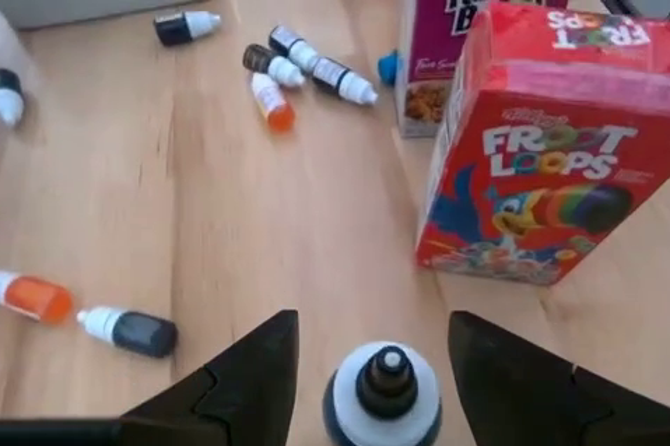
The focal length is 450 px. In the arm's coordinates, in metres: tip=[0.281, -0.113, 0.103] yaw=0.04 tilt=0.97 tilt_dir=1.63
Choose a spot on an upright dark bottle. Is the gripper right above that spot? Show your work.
Upright dark bottle: pixel (382, 410)
Spot straight below the gripper: (375, 347)
Offset right in the image ≈ 0.000 m
Offset up in the image ≈ -0.015 m
Image right, in the arm's axes = (cos(yaw), sin(yaw)) = (cos(0.04), sin(0.04)) = (0.999, 0.040)
Image up, in the arm's axes = (-sin(yaw), cos(yaw)) = (-0.040, 0.999)
Move = offset right × image right + offset up × image up = 0.000 × (0.999, 0.040) + (-0.015) × (-0.040, 0.999) = (0.001, -0.015) m
Goal = tip + move = (0.281, -0.113) + (0.001, -0.015) = (0.282, -0.128) m
Length of the move = √(0.001² + (-0.015)²) = 0.015 m
Lined up (within 0.02 m)? 0.015 < 0.02, so yes
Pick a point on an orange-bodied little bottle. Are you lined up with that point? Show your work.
Orange-bodied little bottle: pixel (28, 297)
Spot straight below the gripper: (375, 347)
Offset right in the image ≈ -0.163 m
Offset up in the image ≈ 0.063 m
Image right, in the arm's axes = (cos(yaw), sin(yaw)) = (cos(0.04), sin(0.04)) = (0.999, 0.040)
Image up, in the arm's axes = (-sin(yaw), cos(yaw)) = (-0.040, 0.999)
Move = offset right × image right + offset up × image up = -0.163 × (0.999, 0.040) + 0.063 × (-0.040, 0.999) = (-0.165, 0.056) m
Goal = tip + move = (0.281, -0.113) + (-0.165, 0.056) = (0.116, -0.057) m
Length of the move = √((-0.165)² + 0.056²) = 0.174 m
Lined up (within 0.02 m)? 0.174 ≥ 0.02, so no
